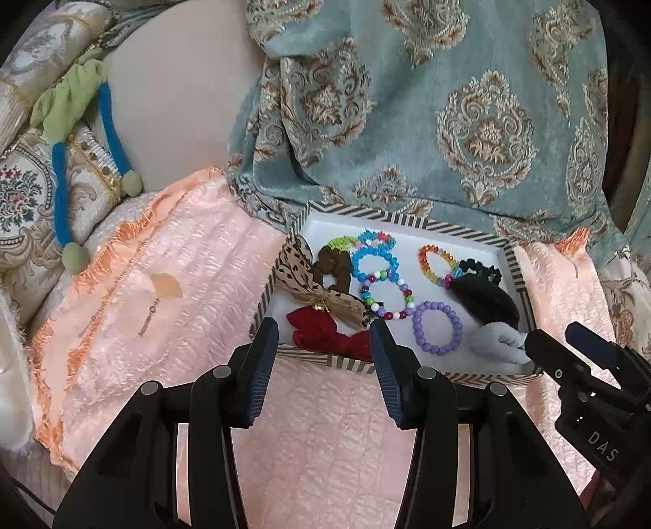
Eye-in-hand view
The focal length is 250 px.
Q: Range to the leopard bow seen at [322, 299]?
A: About 27.3 cm.
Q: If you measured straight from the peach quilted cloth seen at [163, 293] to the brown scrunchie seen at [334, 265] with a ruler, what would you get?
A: About 24.1 cm.
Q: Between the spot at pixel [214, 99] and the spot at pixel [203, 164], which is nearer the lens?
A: The spot at pixel [214, 99].
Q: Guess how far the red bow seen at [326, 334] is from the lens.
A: About 24.2 cm.
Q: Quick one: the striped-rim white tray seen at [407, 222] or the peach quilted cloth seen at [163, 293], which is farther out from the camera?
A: The striped-rim white tray.
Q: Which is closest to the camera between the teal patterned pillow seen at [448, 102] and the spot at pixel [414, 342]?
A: The spot at pixel [414, 342].
